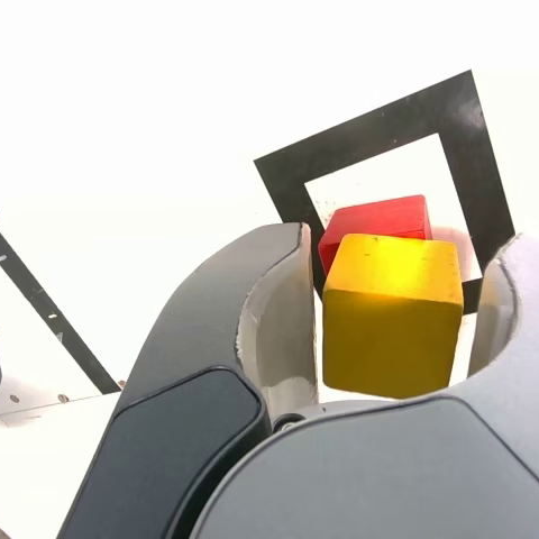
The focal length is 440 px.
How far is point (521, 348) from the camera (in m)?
0.065
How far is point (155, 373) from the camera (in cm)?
7.4
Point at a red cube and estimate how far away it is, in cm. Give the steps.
Position in the image: (400, 218)
Opposite edges: (319, 245), (426, 210)
Span in the image = √((426 − 319)² + (245 − 210)²) = 113 px
Real span ≈ 4.4 cm
Distance = focal length × real span ÷ span in the image = 440 × 4.4 ÷ 113 = 17.1 cm
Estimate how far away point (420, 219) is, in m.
0.166
